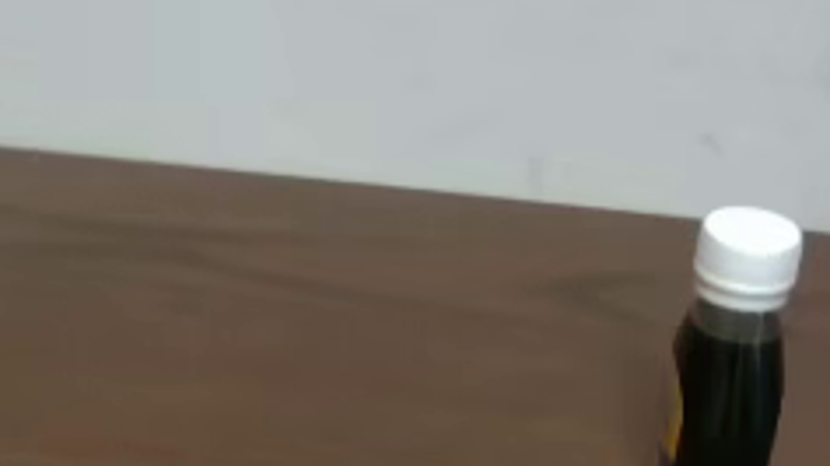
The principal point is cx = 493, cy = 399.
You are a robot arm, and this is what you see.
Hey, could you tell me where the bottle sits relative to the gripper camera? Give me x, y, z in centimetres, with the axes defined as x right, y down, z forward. (6.7, 1.4, 34.5)
